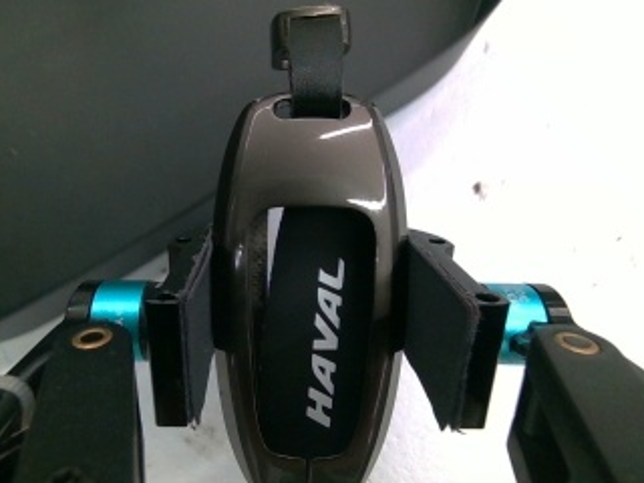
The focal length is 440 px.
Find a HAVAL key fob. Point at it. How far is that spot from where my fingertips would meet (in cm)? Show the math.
Where the fingertips would meet: pixel (301, 270), depth ≈ 11.4 cm
HAVAL key fob: pixel (304, 302), depth ≈ 8.2 cm
Ahead = object depth − fingertip depth = 8.2 − 11.4 = -3.2 cm
Right of the fingertips ≈ -0.2 cm
Down from the fingertips ≈ 0.4 cm
Straight-line distance = √(ahead² + right² + down²) = √((-3.2)² + (-0.2)² + 0.4²) = 3.2 cm
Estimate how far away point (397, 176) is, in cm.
8.1
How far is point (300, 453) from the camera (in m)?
0.08
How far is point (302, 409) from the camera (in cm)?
8.2
